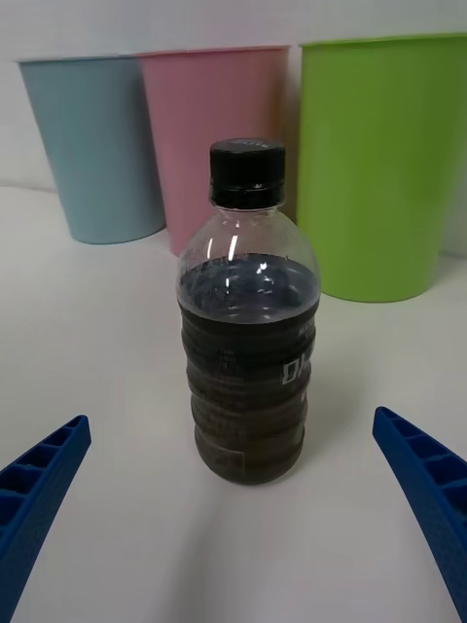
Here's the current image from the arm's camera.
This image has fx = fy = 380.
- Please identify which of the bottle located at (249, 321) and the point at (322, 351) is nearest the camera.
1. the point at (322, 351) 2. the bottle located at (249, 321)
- 2
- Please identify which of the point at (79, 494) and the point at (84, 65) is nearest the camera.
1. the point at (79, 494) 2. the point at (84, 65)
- 1
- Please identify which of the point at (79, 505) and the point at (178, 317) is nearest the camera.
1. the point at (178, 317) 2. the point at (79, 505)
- 2
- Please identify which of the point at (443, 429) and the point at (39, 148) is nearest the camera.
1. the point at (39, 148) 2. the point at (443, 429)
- 2
